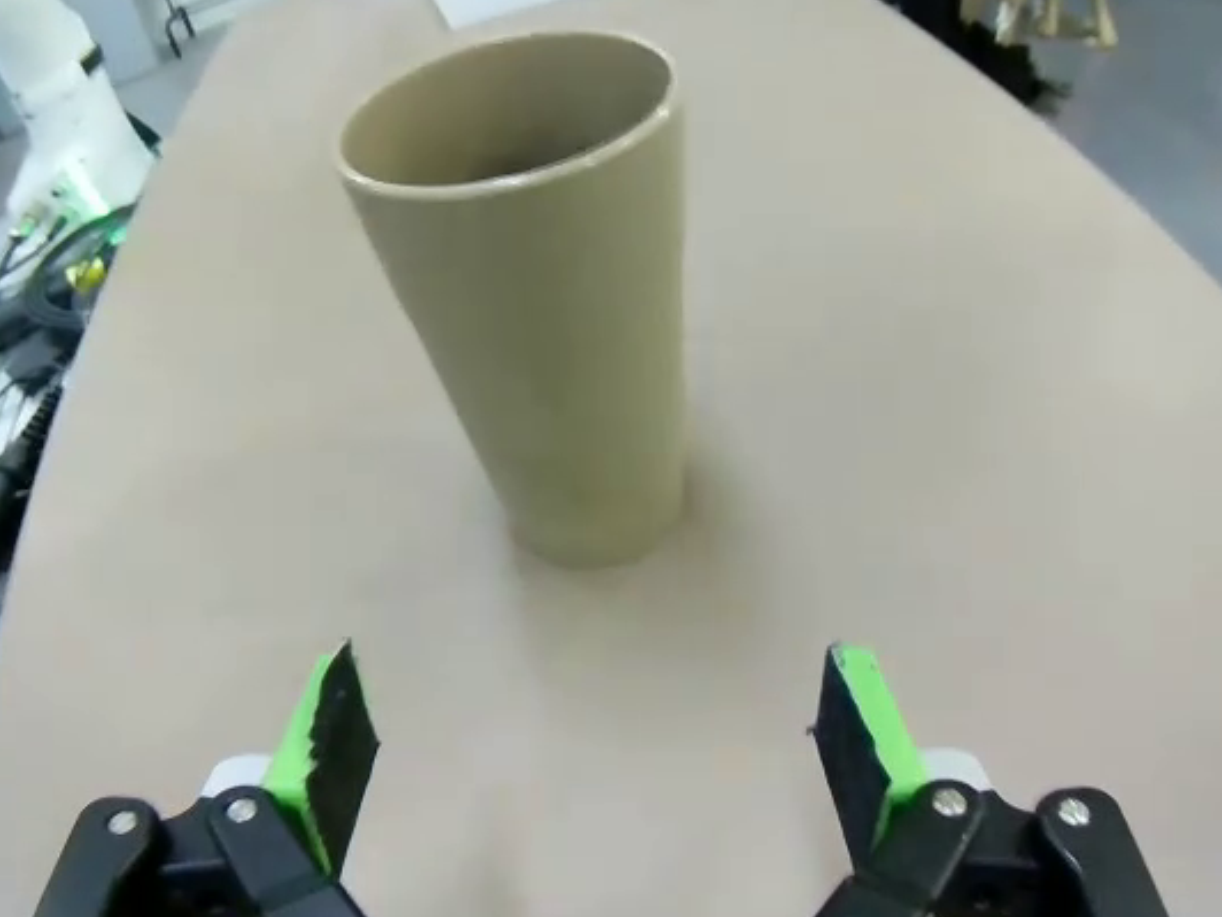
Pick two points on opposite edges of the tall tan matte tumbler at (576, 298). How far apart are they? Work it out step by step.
Real size ≈ 7.4 cm
Endpoints: (398, 298), (681, 298)
Apparent size = 681 - 398 = 283 px
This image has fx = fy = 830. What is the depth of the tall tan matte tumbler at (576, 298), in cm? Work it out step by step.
Distance from the camera = focal length · real size / apparent size = 830 · 7.4 / 283 = 21.7 cm
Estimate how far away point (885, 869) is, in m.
0.08
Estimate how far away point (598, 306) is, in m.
0.20
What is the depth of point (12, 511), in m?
0.51
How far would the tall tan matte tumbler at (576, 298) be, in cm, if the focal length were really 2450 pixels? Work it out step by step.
Distance from the camera = focal length · real size / apparent size = 2450 · 7.4 / 283 = 64.1 cm
